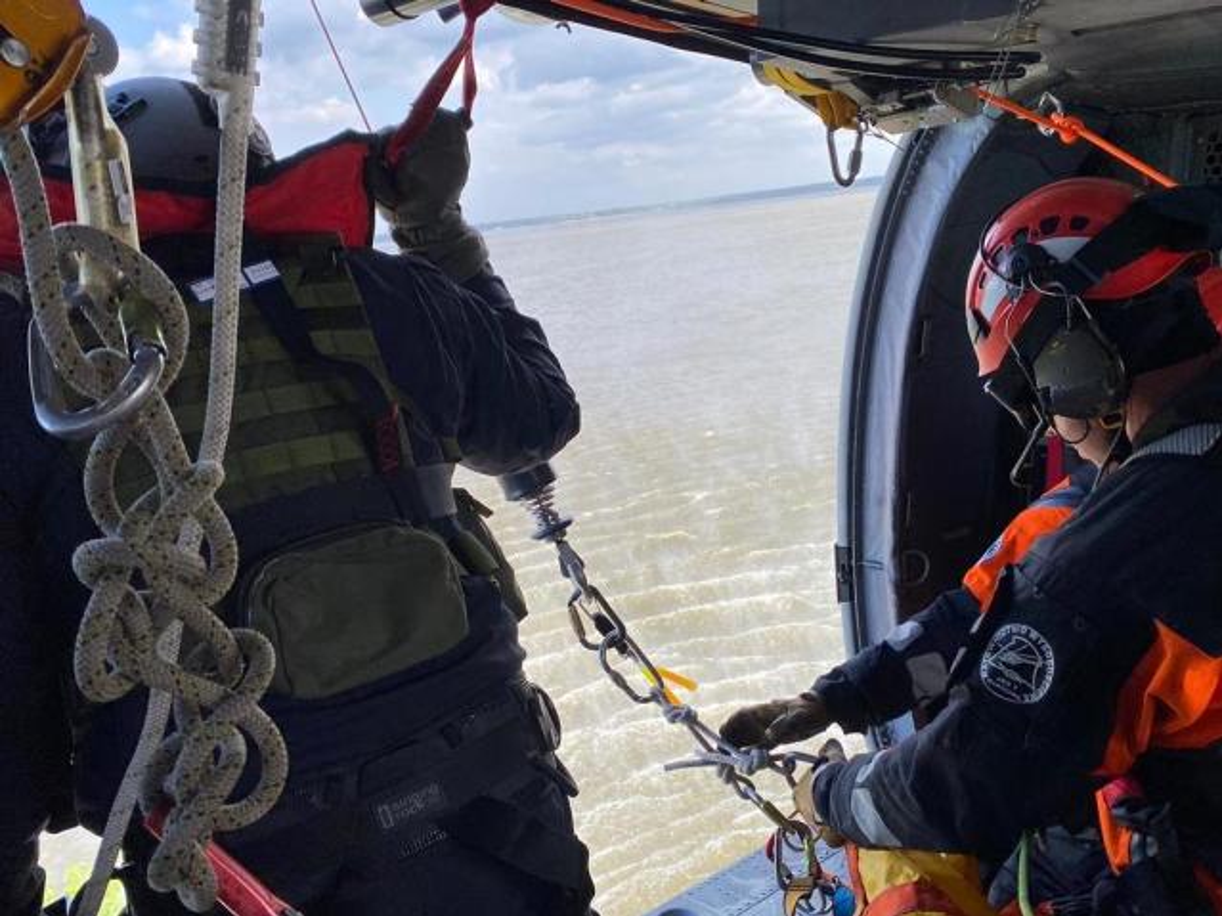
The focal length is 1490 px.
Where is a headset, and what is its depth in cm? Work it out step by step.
Position in the image: (1054, 348)
Edge pixels: (1024, 241), (1075, 417)
Apparent size = √((1075 − 1024)² + (417 − 241)²) = 183 px
True size ≈ 21.7 cm
Distance = focal length × true size ÷ apparent size = 1490 × 21.7 ÷ 183 = 176.7 cm
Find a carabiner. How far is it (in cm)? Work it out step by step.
Position in the image: (98, 410)
Edge pixels: (33, 398), (157, 383)
Apparent size = √((157 − 33)² + (398 − 383)²) = 125 px
True size ≈ 8.7 cm
Distance = focal length × true size ÷ apparent size = 1490 × 8.7 ÷ 125 = 103.7 cm
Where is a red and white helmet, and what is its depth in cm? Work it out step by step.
Position in the image: (1052, 243)
Edge pixels: (966, 308), (1138, 196)
Apparent size = √((1138 − 966)² + (308 − 196)²) = 205 px
True size ≈ 25.4 cm
Distance = focal length × true size ÷ apparent size = 1490 × 25.4 ÷ 205 = 184.6 cm
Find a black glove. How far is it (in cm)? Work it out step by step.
Position in the image: (431, 196)
Edge pixels: (417, 138), (456, 280)
Apparent size = √((456 − 417)² + (280 − 138)²) = 147 px
True size ≈ 18.0 cm
Distance = focal length × true size ÷ apparent size = 1490 × 18.0 ÷ 147 = 182.4 cm
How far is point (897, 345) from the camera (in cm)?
272.6
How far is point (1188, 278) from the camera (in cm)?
176.6
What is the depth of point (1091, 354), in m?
1.739
